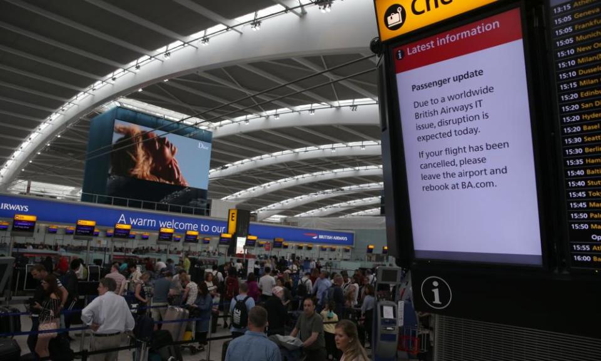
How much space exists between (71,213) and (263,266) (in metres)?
8.57

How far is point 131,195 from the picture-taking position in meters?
24.6

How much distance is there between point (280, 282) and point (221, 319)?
2.98 metres

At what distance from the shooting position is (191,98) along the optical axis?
24.1m

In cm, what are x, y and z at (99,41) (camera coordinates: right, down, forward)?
(-759, -524, 1694)

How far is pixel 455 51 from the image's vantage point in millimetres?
2021

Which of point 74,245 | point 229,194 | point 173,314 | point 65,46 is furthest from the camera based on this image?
point 229,194

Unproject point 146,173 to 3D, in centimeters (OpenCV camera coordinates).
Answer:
(-877, -37, 2555)

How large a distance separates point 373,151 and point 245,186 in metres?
20.2

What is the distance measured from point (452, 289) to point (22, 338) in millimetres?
9871

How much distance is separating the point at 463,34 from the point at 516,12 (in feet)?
0.75

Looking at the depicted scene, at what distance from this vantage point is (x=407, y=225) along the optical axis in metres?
2.18

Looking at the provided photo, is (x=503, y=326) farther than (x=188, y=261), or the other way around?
(x=188, y=261)

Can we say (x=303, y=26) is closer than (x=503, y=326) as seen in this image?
No

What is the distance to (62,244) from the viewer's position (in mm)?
21953

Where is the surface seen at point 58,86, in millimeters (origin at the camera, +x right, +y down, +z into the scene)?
(-11563, -4503, 21406)

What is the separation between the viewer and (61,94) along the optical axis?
22.3 m

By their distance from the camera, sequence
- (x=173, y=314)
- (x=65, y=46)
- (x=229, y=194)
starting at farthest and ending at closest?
(x=229, y=194) > (x=65, y=46) > (x=173, y=314)

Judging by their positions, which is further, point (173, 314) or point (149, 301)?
point (149, 301)

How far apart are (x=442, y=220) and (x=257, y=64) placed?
17454 millimetres

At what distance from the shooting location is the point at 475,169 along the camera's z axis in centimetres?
194

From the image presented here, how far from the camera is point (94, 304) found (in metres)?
5.61

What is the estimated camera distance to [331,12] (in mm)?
13109
